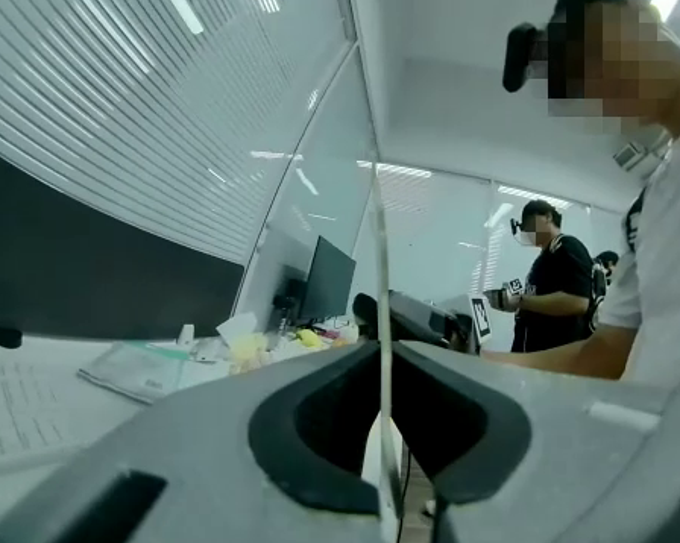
Operator: what is distance between the surface at (193, 72) and the surface at (239, 360)
Answer in m. Digits only.
Robot: 0.72
Operator: the surface at (231, 75) further than 0.2 m from cam
Robot: yes
Operator: Distance between the surface at (231, 75) and the surface at (481, 281) please
Answer in m. Digits only.
Robot: 2.11
Operator: Say which is more distant from the camera: the surface at (427, 251) or the surface at (193, 72).
Robot: surface at (427, 251)
Operator: Give me the range from the camera to the surface at (239, 360). Answer in m. Digits only.
Robot: 0.60
